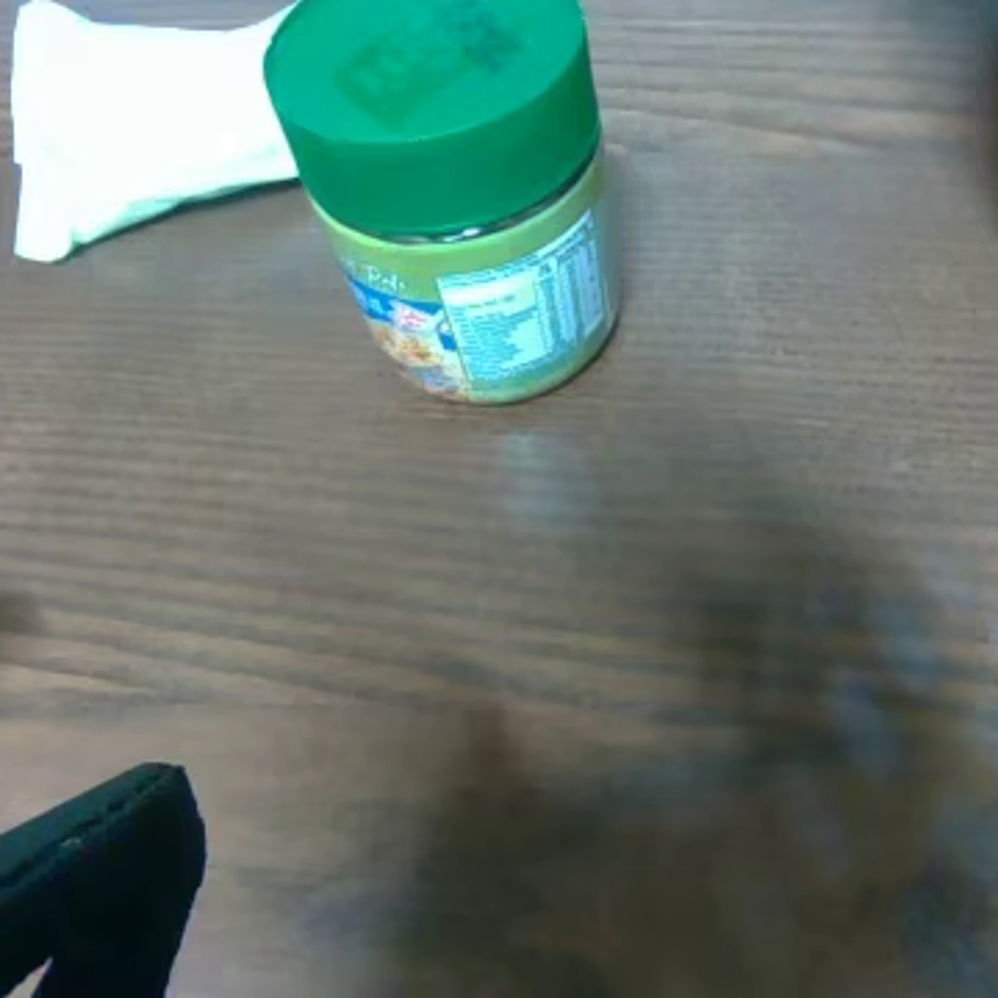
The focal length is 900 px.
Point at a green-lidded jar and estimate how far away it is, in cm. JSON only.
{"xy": [433, 92], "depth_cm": 17.5}
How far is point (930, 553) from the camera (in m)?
0.21
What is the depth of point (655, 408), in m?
0.23
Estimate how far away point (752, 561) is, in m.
0.21
